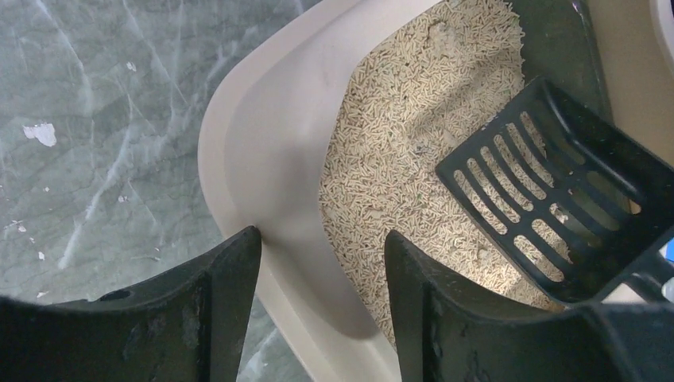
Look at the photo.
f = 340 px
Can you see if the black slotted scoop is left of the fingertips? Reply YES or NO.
NO.
